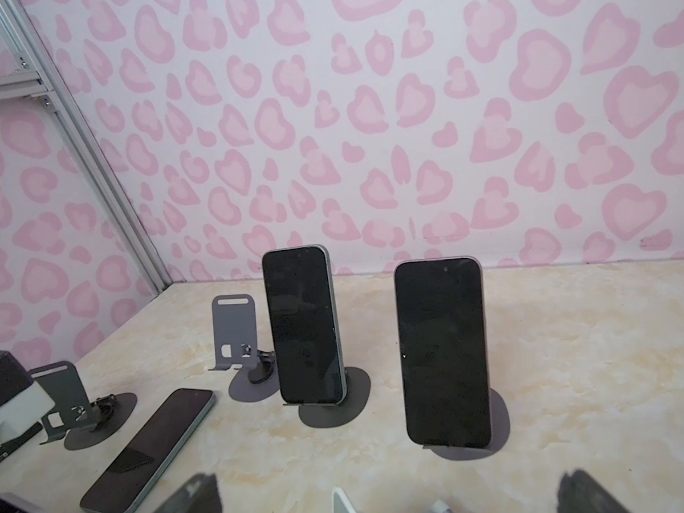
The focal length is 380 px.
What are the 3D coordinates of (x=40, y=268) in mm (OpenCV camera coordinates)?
(-520, 22, 736)

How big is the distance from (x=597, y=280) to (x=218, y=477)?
0.489 m

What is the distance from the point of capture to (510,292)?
19.31 inches

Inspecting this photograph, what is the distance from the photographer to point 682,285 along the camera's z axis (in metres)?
0.403

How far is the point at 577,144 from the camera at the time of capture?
0.464 metres

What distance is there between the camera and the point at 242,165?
692mm

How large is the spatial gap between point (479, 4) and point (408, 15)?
0.087 meters

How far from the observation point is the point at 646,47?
1.302 ft

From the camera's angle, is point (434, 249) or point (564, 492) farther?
point (434, 249)

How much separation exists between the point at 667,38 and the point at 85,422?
0.774 m

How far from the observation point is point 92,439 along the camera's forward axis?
1.640ft

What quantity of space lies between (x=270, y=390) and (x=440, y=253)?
0.325 meters

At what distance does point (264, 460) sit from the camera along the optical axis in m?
0.388

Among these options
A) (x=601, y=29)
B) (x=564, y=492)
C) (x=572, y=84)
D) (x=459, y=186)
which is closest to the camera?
(x=564, y=492)

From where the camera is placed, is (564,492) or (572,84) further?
(572,84)

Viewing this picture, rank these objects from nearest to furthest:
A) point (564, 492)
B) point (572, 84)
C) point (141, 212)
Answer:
point (564, 492) < point (572, 84) < point (141, 212)

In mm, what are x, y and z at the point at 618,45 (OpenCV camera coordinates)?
(312, -222, 407)

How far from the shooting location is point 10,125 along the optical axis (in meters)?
0.717

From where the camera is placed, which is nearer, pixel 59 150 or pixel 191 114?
pixel 191 114

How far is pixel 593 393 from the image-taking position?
12.93 inches

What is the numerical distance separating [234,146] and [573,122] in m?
0.519

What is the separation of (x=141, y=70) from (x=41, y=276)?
1.237 ft

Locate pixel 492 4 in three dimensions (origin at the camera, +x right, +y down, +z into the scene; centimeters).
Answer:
(17.9, -27.6, 44.4)
